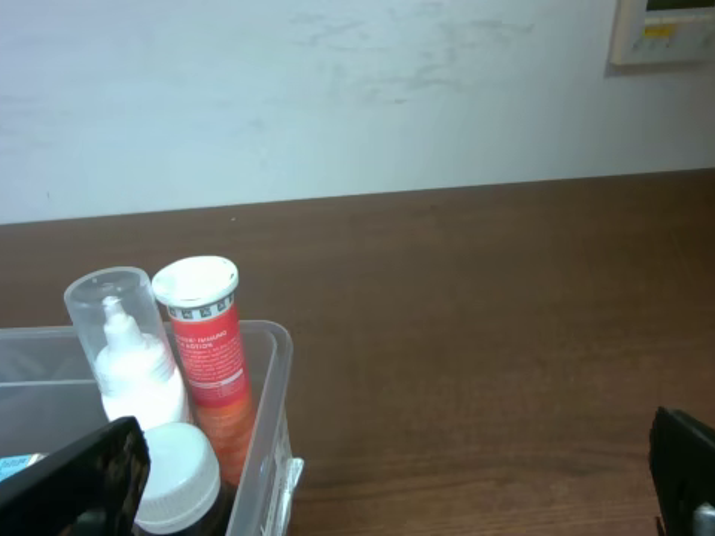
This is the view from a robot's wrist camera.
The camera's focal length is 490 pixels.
Along the viewing direction, how far away is pixel [164, 489]? Reply in plain English.
Answer:
It's 15.1 centimeters away.
Of the two, pixel [224, 378] and pixel [359, 502], which one is farther back? Reply in plain English.
Answer:
Looks like pixel [359, 502].
Quick one: depth of pixel [601, 75]? Reply in plain English.
Answer:
Approximately 55.0 centimeters.
